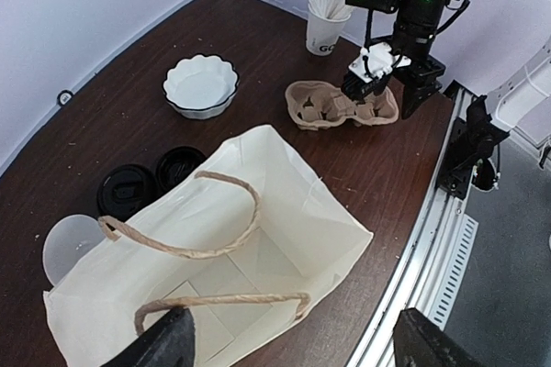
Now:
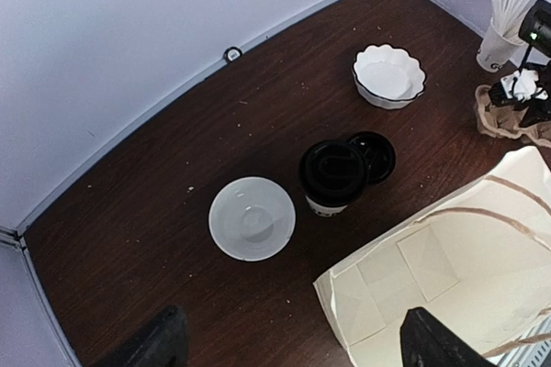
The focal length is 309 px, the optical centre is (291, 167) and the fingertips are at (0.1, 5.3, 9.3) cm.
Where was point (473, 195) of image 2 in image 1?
[192, 194]
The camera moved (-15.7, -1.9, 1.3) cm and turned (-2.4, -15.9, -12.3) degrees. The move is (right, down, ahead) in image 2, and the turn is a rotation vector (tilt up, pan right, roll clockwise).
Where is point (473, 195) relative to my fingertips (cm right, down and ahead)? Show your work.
Match in image 1: (192, 194)
Lens distortion: too large to triangulate
Estimated depth ≈ 21.7 cm
Right of the camera ≈ 14.5 cm
Down from the camera ≈ 2.3 cm
From the fingertips = (right, down, depth) - fingertips = (14.5, 2.3, 21.7) - (0.1, 5.3, 9.3) = (14.4, -3.0, 12.4) cm
Between the fingers? no
